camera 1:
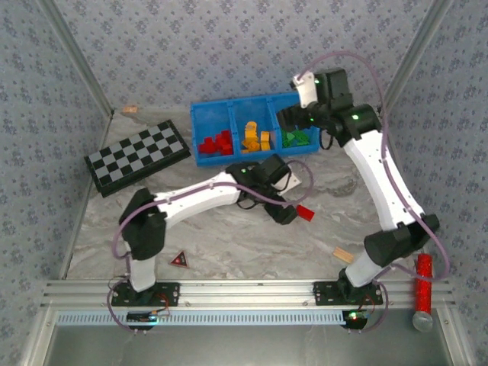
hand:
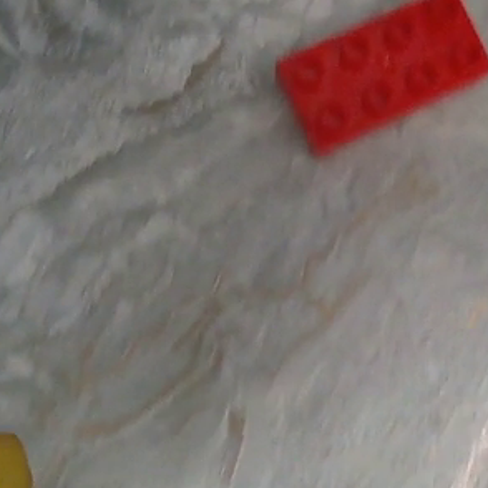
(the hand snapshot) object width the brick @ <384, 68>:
32 mm
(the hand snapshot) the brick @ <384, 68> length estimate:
64 mm
